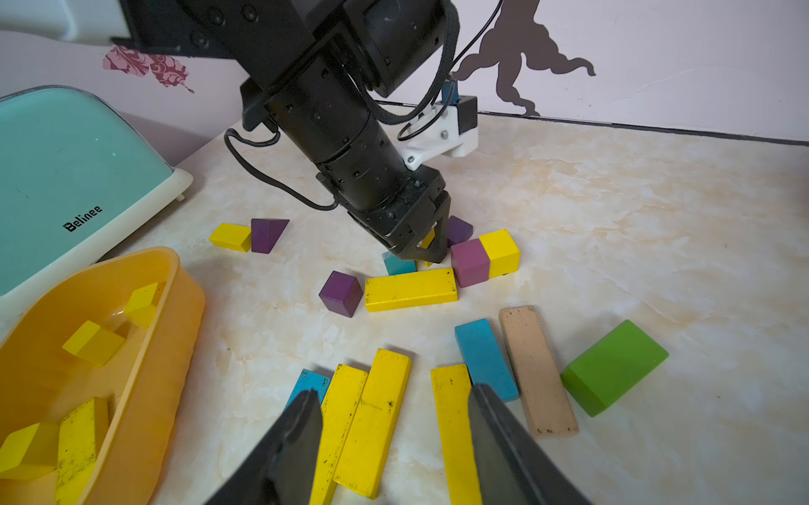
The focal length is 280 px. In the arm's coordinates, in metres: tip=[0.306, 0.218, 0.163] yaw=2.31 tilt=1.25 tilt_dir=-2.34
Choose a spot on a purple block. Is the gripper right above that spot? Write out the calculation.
Purple block: pixel (341, 293)
Spot straight below the gripper: (434, 476)
Error right in the picture: about -0.074 m
Error up in the picture: about 0.128 m
Picture right, in the arm's axes = (cos(yaw), sin(yaw)) = (cos(2.31), sin(2.31)) = (-0.674, 0.739)
Picture up, in the arm's axes = (-sin(yaw), cos(yaw)) = (-0.739, -0.674)
Move = error right * picture right + error up * picture up = -0.074 * (-0.674, 0.739) + 0.128 * (-0.739, -0.674) = (-0.045, -0.141) m
New position = tip + move = (0.306, 0.218) + (-0.045, -0.141) = (0.261, 0.077) m
Distance to move = sqrt((-0.045)^2 + (-0.141)^2) = 0.148 m
Lined up (within 0.02 m)? 0.148 >= 0.02, so no
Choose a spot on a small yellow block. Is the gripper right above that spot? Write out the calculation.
Small yellow block: pixel (94, 342)
Spot straight below the gripper: (434, 476)
Error right in the picture: about -0.340 m
Error up in the picture: about 0.105 m
Picture right, in the arm's axes = (cos(yaw), sin(yaw)) = (cos(2.31), sin(2.31)) = (-0.674, 0.739)
Picture up, in the arm's axes = (-sin(yaw), cos(yaw)) = (-0.739, -0.674)
Move = error right * picture right + error up * picture up = -0.340 * (-0.674, 0.739) + 0.105 * (-0.739, -0.674) = (0.152, -0.322) m
New position = tip + move = (0.306, 0.218) + (0.152, -0.322) = (0.458, -0.104) m
Distance to move = sqrt(0.152^2 + (-0.322)^2) = 0.356 m
Lined up (within 0.02 m)? 0.356 >= 0.02, so no
